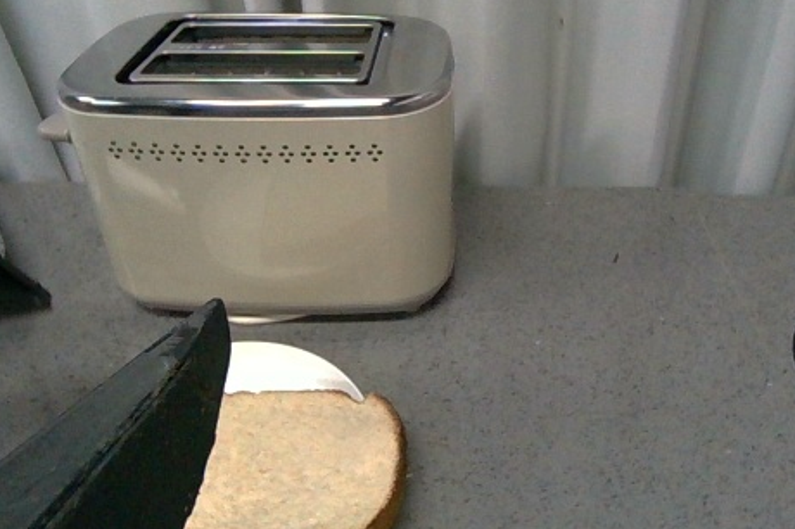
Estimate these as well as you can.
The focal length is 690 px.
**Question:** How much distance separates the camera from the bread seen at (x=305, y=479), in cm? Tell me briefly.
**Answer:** The depth of the bread seen at (x=305, y=479) is 36.3 cm.

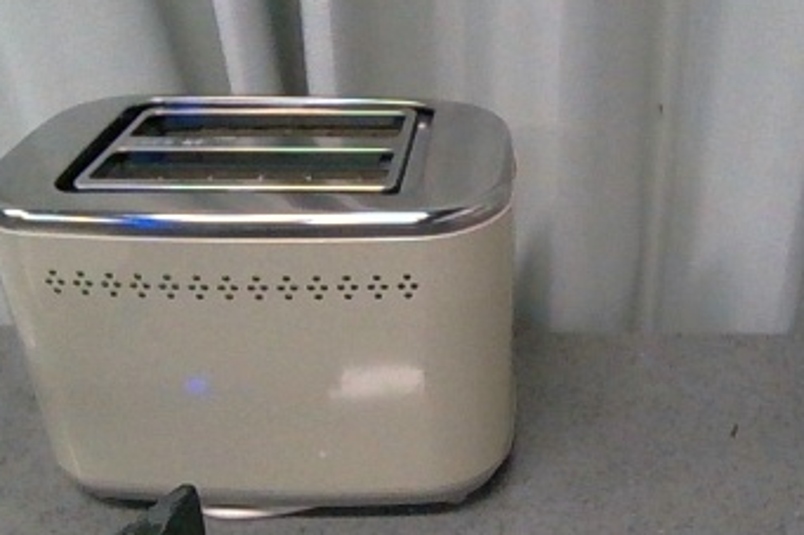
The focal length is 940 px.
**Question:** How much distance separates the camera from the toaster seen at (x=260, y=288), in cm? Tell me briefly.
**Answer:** The depth of the toaster seen at (x=260, y=288) is 41.8 cm.

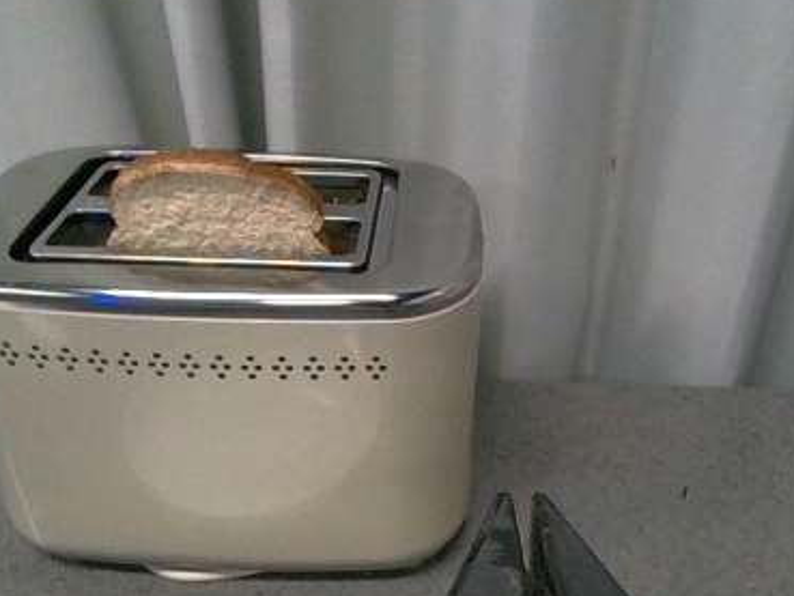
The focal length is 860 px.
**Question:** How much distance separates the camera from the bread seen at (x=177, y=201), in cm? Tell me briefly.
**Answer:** The depth of the bread seen at (x=177, y=201) is 37.4 cm.

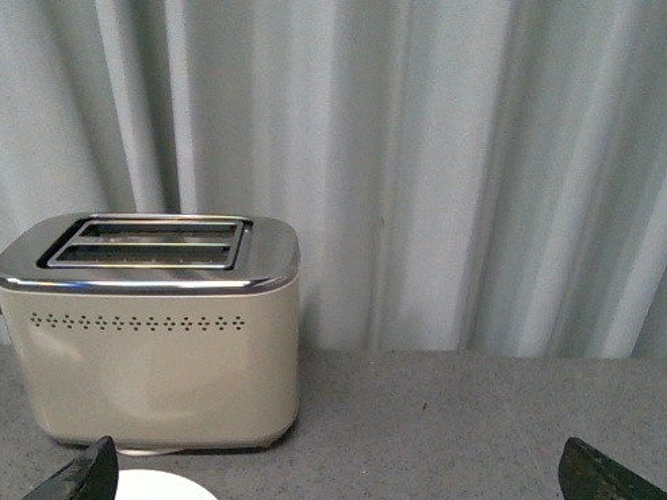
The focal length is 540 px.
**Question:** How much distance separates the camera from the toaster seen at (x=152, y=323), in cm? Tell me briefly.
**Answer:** The depth of the toaster seen at (x=152, y=323) is 41.9 cm.

